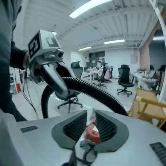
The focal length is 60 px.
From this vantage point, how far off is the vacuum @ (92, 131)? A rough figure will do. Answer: Approx. 0.5 m
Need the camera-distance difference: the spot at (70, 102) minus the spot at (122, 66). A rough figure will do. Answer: Approx. -0.5 m
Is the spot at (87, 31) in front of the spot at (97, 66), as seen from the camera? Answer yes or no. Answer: Yes
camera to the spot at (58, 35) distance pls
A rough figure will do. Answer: Approx. 2.5 m
